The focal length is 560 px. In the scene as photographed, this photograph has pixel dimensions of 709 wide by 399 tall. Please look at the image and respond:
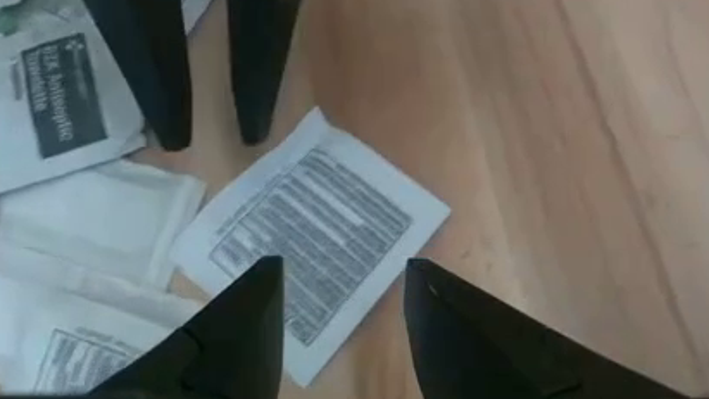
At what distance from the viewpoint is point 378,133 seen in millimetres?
153

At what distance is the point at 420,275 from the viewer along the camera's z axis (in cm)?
9.9

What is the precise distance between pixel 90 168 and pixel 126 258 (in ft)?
0.10

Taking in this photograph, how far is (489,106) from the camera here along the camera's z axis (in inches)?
6.11

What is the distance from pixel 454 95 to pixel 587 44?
4.0 cm

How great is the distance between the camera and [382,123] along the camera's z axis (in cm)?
15.4

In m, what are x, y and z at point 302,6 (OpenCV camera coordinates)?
(-0.016, -0.059, 0.168)

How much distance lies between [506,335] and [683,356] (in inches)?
3.18

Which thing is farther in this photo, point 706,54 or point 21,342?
point 706,54

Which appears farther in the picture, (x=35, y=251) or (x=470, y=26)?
(x=470, y=26)

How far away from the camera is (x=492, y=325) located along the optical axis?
7.9 centimetres

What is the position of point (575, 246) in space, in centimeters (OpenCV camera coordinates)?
(5.3, 1.1, 14.2)

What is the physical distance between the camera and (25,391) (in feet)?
0.43

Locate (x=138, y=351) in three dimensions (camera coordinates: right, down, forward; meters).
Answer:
(-0.053, 0.038, 0.134)

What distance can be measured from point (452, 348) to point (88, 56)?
0.14 meters

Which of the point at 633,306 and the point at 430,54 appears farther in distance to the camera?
the point at 430,54

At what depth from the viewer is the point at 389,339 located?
135mm

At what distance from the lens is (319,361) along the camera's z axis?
0.13 meters

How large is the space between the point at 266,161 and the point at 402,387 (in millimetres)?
67

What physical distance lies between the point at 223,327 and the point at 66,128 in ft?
0.36

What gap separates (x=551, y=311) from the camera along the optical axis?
0.14 m
